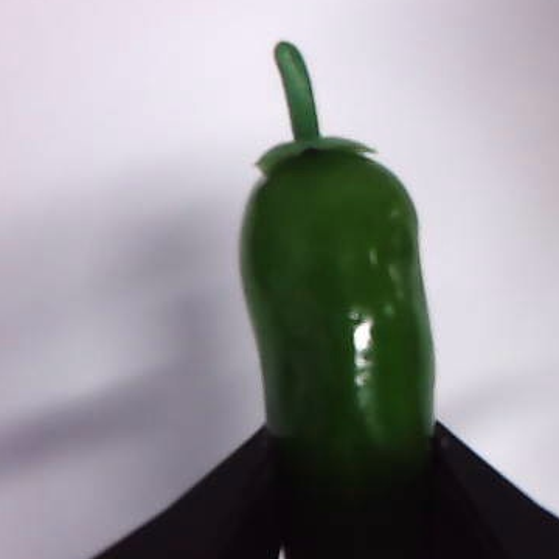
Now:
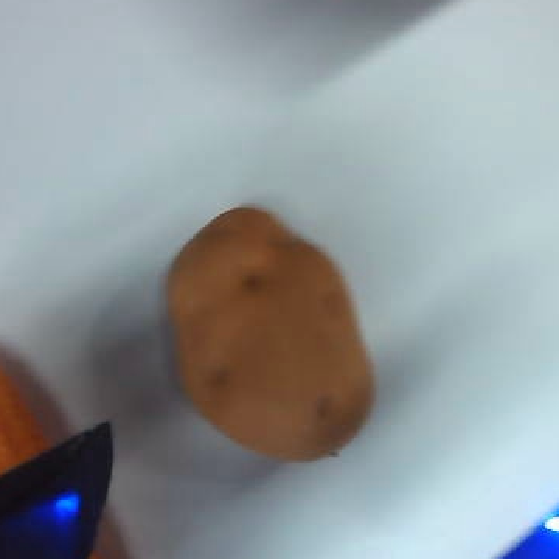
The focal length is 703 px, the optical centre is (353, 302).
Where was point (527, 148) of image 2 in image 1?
out of view
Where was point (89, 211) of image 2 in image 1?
out of view
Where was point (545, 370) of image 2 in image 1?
out of view
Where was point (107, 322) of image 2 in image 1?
out of view
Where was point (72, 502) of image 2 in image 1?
on the gripper
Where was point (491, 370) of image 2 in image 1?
out of view
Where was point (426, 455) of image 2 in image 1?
out of view
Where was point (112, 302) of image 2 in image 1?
out of view
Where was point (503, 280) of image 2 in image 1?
out of view
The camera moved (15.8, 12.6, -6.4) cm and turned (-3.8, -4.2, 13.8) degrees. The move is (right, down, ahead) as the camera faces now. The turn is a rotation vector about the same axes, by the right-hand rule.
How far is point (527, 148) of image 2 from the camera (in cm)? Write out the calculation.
Same point in image 1: out of view, so can't triangulate
Estimated depth ≈ 29.7 cm
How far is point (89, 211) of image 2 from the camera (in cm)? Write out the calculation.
Same point in image 1: out of view, so can't triangulate
Estimated depth ≈ 27.5 cm
